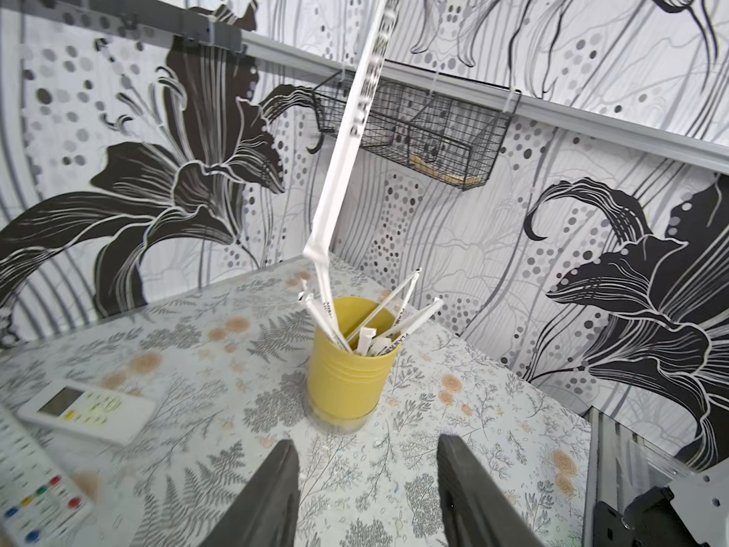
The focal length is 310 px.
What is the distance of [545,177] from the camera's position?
0.578m

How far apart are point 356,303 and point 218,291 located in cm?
33.3

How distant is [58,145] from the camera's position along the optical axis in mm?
401

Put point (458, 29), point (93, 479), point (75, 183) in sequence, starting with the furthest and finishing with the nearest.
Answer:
point (458, 29) > point (75, 183) > point (93, 479)

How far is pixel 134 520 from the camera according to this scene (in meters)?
0.313

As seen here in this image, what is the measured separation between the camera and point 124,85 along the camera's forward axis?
42.4cm

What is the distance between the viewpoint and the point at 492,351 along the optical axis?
0.728 m

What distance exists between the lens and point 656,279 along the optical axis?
0.516m

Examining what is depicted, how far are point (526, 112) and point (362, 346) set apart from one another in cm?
48.3

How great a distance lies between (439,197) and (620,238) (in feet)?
1.111

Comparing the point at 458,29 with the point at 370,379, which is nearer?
the point at 370,379

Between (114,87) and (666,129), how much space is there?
796 mm

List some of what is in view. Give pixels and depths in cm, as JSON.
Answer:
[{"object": "yellow storage container", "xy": [348, 379], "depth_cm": 37.5}]

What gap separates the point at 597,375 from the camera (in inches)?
23.90

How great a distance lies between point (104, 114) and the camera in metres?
0.423

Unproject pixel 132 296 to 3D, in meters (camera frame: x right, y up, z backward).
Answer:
(-0.414, -0.038, -0.553)

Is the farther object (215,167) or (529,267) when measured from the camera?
(529,267)

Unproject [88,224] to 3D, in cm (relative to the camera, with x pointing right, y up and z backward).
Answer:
(-41.2, 6.9, -46.1)
